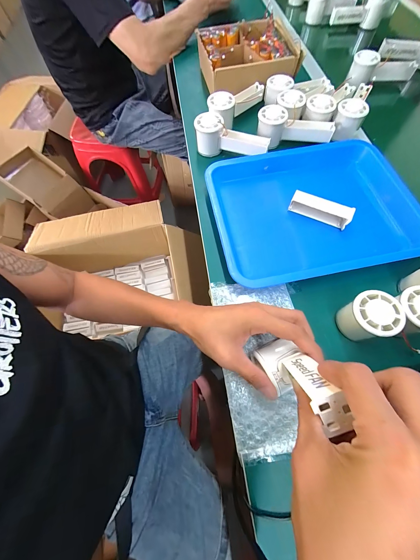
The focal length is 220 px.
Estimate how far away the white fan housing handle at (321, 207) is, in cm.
38.6
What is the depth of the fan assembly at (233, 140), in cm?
44.4
